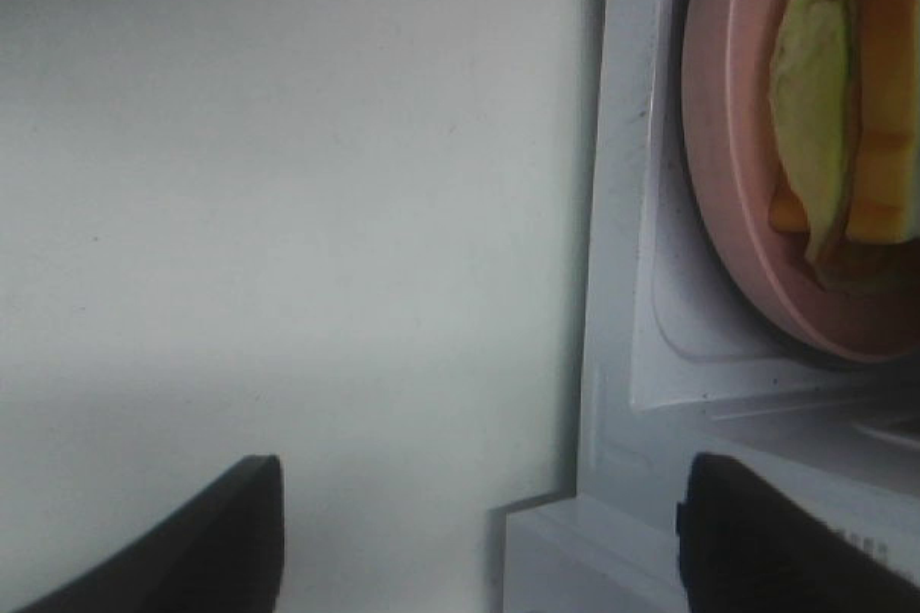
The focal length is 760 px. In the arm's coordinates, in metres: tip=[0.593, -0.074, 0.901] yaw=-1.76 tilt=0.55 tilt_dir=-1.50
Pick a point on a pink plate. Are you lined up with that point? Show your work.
Pink plate: pixel (721, 69)
Spot straight below the gripper: (234, 315)
Gap right in the picture ~ 0.126 m
Gap up in the picture ~ 0.078 m
Picture right, in the arm's axes = (cos(yaw), sin(yaw)) = (cos(-1.76), sin(-1.76)) = (-0.188, -0.982)
Picture up, in the arm's axes = (-sin(yaw), cos(yaw)) = (0.982, -0.188)
Move = gap right * picture right + gap up * picture up = 0.126 * (-0.188, -0.982) + 0.078 * (0.982, -0.188) = (0.053, -0.138) m
Goal = tip + move = (0.593, -0.074) + (0.053, -0.138) = (0.646, -0.212) m
Length of the move = sqrt(0.053**2 + (-0.138)**2) = 0.148 m
Lined up (within 0.02 m)? 0.148 >= 0.02, so no
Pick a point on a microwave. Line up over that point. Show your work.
Microwave: pixel (691, 376)
Spot straight below the gripper: (234, 315)
Gap right in the picture ~ 0.158 m
Gap up in the picture ~ -0.031 m
Picture right, in the arm's axes = (cos(yaw), sin(yaw)) = (cos(-1.76), sin(-1.76)) = (-0.188, -0.982)
Picture up, in the arm's axes = (-sin(yaw), cos(yaw)) = (0.982, -0.188)
Move = gap right * picture right + gap up * picture up = 0.158 * (-0.188, -0.982) + (-0.031) * (0.982, -0.188) = (-0.060, -0.149) m
Goal = tip + move = (0.593, -0.074) + (-0.060, -0.149) = (0.533, -0.223) m
Length of the move = sqrt((-0.060)**2 + (-0.149)**2) = 0.161 m
Lined up before the move (within 0.02 m)? 0.161 >= 0.02, so no
